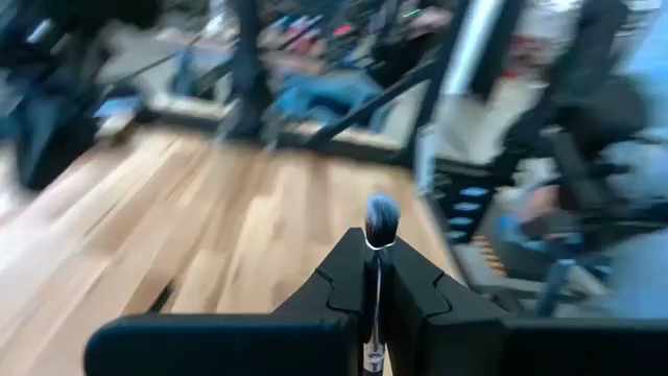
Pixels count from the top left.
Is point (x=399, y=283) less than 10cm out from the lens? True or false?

True.

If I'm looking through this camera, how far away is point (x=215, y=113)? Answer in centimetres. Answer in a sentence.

The camera is 78.0cm from point (x=215, y=113).

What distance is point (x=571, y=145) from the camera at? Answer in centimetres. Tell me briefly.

Somewhere near 47.9cm.

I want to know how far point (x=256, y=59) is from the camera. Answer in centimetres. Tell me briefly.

About 61.8cm.

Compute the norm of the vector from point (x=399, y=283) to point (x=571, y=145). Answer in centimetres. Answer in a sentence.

My estimate is 52.8cm.

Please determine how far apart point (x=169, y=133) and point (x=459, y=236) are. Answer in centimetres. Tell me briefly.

Straight line: 71.1cm.

